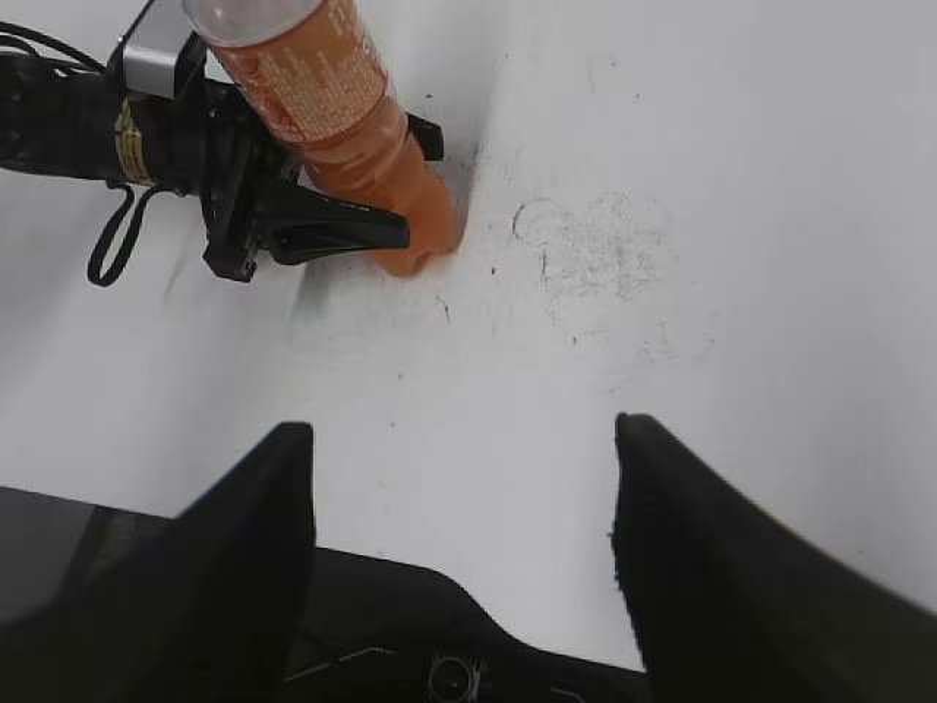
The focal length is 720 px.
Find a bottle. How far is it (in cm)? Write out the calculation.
Pixel: (330, 112)
Edge pixels: (289, 145), (389, 79)
Apparent size = sqrt((389 - 289)**2 + (145 - 79)**2) = 120 px
Physical size ~ 5.0 cm
Depth = focal length * physical size / apparent size = 720 * 5.0 / 120 = 30.0 cm
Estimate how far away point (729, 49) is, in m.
0.406
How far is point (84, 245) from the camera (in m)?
0.492
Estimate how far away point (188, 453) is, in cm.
40.9
